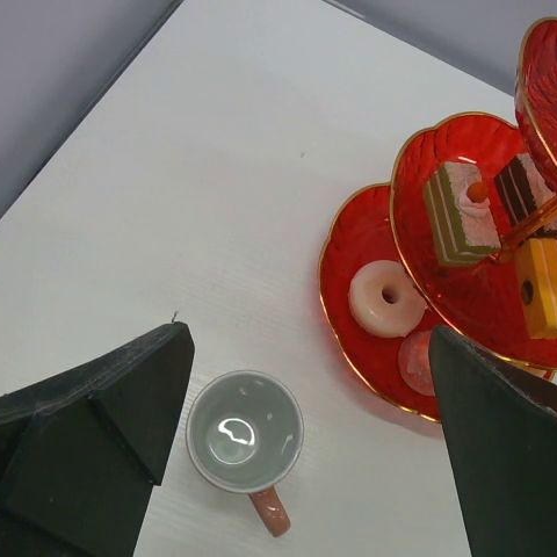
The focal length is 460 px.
is the gripper right of the pale doughnut located at (386, 306)
Return JSON.

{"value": false}

Teleop check — nudging the hand 60 millimeters forward, would it still be short of the pale doughnut located at (386, 306)? Return JSON.

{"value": true}

